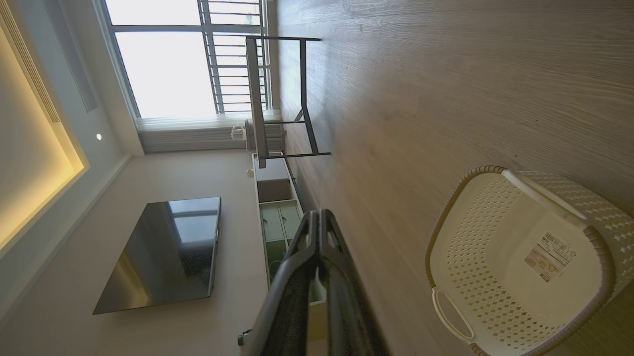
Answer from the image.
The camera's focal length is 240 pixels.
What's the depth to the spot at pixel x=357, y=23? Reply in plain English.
Around 4.0 feet.

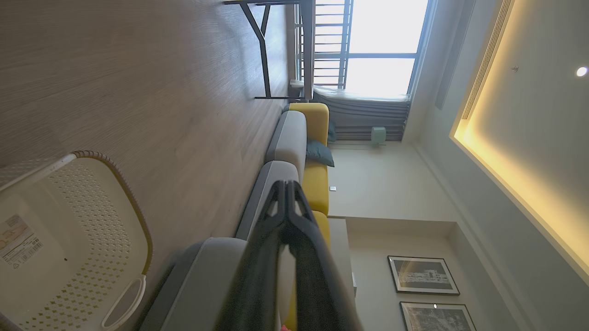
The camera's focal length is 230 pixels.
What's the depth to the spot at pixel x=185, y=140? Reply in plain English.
Around 2.8 feet.

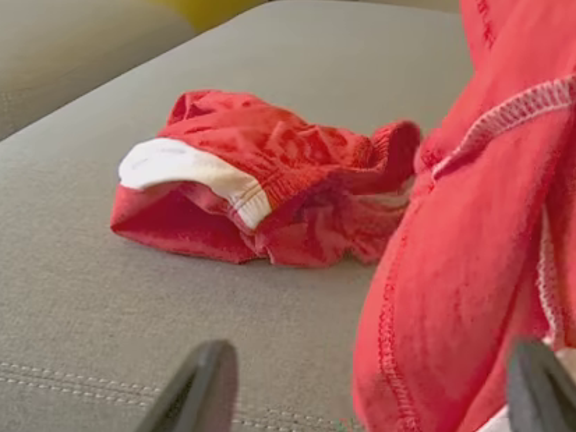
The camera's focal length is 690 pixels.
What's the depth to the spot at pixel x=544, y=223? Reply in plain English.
Around 0.6 feet.

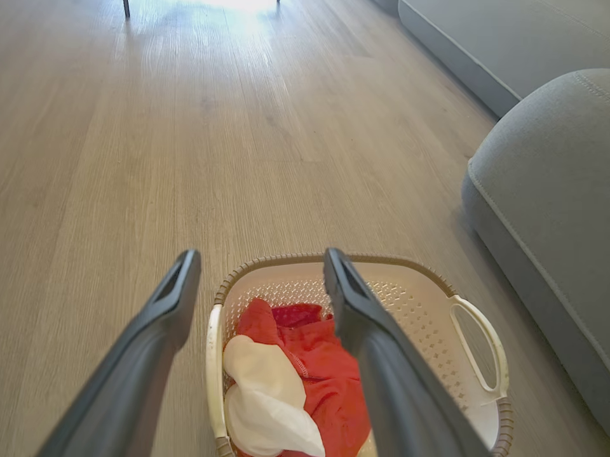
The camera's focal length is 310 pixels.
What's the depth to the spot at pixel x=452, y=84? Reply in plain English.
Around 3.9 feet.

